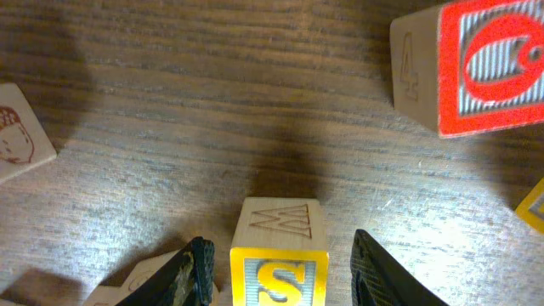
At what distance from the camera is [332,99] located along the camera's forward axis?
97mm

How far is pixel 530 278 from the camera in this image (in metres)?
0.118

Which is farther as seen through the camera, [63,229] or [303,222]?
[63,229]

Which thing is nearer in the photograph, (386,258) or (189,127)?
(386,258)

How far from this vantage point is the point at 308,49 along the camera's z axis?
92 millimetres

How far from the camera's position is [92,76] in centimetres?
9.9

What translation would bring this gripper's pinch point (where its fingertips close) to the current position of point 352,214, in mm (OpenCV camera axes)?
(33, -9, 17)

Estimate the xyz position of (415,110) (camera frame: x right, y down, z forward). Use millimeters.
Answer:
(40, -12, 78)

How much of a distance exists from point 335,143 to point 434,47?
4.8cm

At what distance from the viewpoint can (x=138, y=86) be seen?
0.327 feet

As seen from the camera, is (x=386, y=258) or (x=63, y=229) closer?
(x=386, y=258)

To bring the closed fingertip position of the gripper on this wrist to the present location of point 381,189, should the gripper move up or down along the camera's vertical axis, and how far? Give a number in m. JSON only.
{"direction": "up", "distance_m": 0.020}

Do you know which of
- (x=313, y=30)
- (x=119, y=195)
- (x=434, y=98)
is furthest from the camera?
(x=119, y=195)

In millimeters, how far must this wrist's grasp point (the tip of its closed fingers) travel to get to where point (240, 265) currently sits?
17

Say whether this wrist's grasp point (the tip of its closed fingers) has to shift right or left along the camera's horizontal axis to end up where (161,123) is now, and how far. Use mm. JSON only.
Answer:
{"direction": "left", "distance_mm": 41}

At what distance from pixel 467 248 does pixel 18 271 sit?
8.12 inches

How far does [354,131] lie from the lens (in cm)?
10.1

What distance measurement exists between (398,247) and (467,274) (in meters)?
0.034

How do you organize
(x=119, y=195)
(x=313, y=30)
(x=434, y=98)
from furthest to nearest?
(x=119, y=195)
(x=313, y=30)
(x=434, y=98)

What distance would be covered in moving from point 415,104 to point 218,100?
2.51 inches

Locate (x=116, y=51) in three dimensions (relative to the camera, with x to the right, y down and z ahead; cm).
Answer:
(-5.5, -3.6, 9.6)

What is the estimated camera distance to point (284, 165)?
0.347 ft

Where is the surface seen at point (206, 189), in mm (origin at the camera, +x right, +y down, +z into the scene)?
(-27, 15, 112)

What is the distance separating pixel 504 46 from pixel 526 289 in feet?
0.393

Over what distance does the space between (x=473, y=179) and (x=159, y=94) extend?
121 mm

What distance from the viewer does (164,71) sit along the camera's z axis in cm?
9.7

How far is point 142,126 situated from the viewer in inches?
4.13
